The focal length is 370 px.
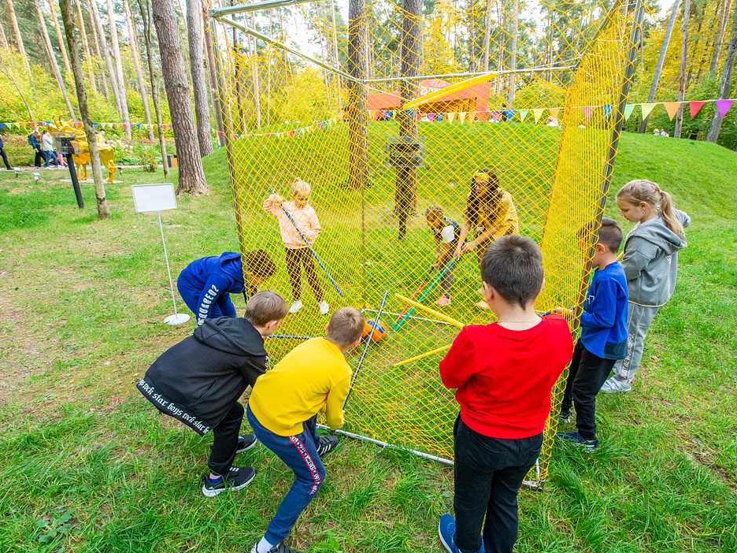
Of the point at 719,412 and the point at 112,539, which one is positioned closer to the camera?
the point at 112,539

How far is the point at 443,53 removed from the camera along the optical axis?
3.44 metres

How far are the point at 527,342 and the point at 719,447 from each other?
6.67 ft

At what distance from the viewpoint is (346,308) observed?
5.30 ft

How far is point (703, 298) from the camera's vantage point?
13.3 feet

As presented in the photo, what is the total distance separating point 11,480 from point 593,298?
3.24m

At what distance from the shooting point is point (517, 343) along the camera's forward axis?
1.18 m

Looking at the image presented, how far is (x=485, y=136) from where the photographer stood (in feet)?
18.0

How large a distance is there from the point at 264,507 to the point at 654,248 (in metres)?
2.59

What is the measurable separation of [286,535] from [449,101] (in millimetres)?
3531

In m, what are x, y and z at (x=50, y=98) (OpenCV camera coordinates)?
(-18.88, -10.56, 22.74)

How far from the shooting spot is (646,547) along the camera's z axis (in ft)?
5.47

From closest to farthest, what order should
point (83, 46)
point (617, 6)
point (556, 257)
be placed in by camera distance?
point (617, 6) < point (556, 257) < point (83, 46)

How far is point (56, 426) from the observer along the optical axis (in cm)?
238

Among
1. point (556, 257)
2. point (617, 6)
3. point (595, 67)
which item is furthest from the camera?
point (556, 257)

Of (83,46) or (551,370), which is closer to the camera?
(551,370)

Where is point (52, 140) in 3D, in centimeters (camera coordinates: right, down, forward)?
(-1223, -526, 1481)

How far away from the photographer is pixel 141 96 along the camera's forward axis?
2595 centimetres

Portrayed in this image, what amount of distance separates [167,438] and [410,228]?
175 inches

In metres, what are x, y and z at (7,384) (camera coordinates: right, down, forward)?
(-2.65, 0.80, 2.83)

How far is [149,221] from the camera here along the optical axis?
730 centimetres

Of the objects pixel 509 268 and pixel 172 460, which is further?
pixel 172 460

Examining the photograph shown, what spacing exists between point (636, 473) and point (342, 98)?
3711mm
